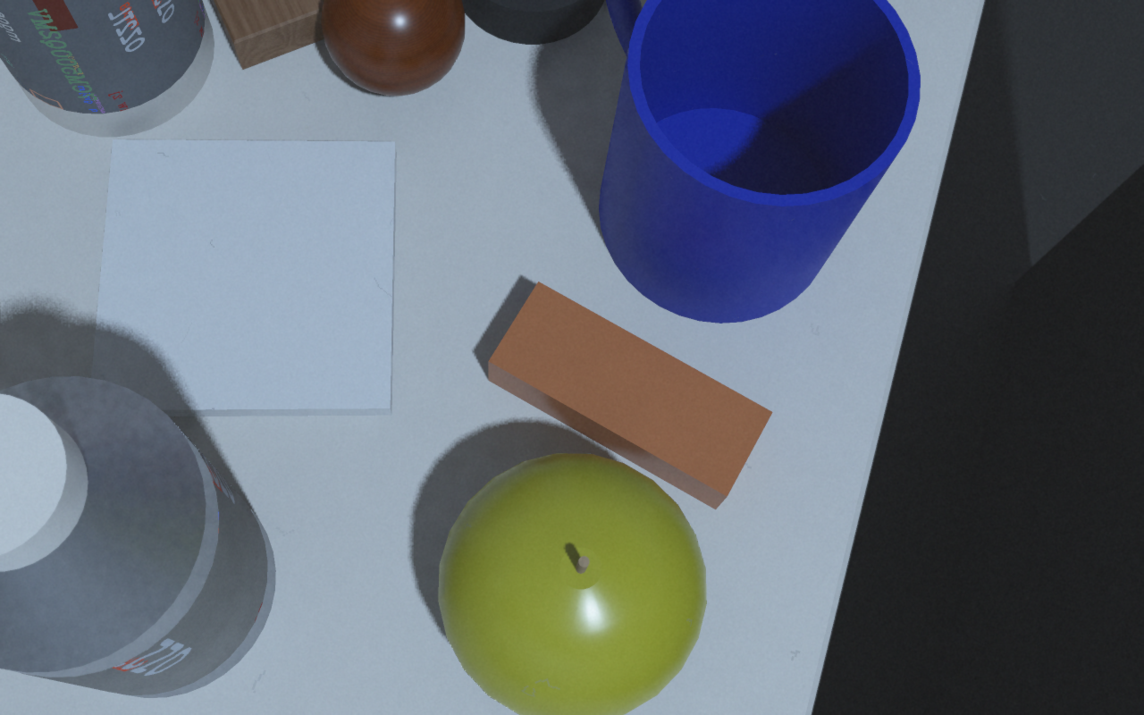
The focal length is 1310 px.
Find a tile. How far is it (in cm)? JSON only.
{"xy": [249, 276], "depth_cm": 38.0}
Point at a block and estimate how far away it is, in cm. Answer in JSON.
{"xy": [627, 395], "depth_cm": 36.4}
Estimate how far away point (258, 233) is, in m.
0.38
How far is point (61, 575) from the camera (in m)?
0.24
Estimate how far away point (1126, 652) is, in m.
0.80
